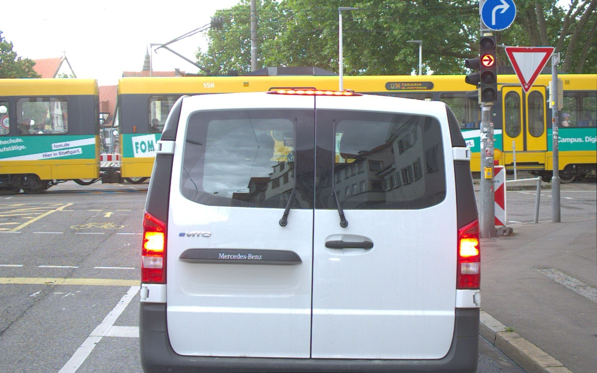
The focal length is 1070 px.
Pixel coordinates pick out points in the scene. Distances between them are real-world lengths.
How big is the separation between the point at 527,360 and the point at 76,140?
83.2 ft

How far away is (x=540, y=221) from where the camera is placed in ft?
73.3

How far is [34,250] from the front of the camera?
50.2 ft

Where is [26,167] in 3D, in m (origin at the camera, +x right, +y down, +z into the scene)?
(-7.97, -0.45, 31.42)

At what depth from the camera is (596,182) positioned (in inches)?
1330

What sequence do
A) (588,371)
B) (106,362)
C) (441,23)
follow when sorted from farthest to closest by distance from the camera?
(441,23), (106,362), (588,371)

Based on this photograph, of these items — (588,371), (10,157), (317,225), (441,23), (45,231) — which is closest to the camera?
(317,225)

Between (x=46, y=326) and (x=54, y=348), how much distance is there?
3.31 feet

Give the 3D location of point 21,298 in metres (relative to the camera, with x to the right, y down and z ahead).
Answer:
(-2.81, 1.17, 10.86)

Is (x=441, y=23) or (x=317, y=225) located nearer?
(x=317, y=225)

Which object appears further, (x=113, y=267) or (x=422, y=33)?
(x=422, y=33)

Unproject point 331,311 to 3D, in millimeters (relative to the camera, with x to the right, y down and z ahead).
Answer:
(183, 657, 5481)

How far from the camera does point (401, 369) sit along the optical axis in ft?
18.0

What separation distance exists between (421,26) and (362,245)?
122 feet

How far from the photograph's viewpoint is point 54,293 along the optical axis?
11.3 m

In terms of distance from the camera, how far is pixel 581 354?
7824mm

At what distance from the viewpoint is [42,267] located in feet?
44.0

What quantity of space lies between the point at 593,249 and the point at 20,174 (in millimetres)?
20307

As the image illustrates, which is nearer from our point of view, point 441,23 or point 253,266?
point 253,266

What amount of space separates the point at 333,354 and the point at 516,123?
31183 mm

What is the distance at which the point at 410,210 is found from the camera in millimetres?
5437

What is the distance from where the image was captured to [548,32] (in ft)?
158

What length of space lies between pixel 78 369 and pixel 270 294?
2.73 meters
